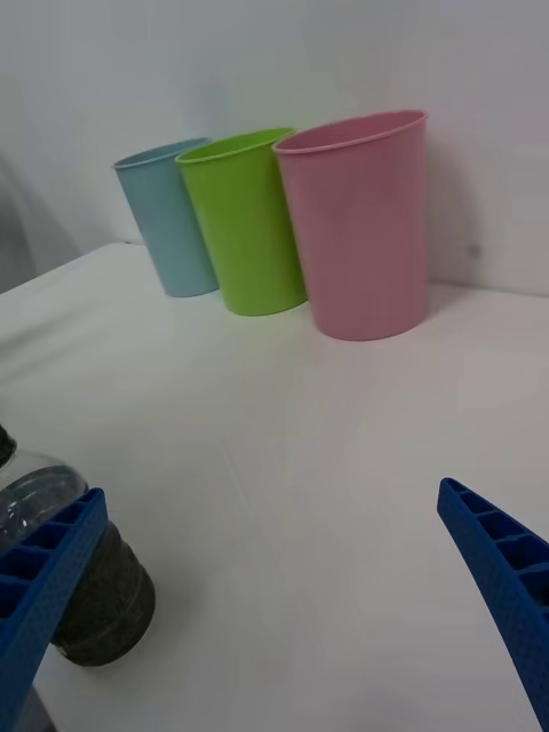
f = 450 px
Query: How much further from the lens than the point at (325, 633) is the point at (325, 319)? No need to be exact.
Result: 11 inches
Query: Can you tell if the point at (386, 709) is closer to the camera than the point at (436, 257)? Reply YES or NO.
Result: YES
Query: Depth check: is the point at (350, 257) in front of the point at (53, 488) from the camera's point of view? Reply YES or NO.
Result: NO
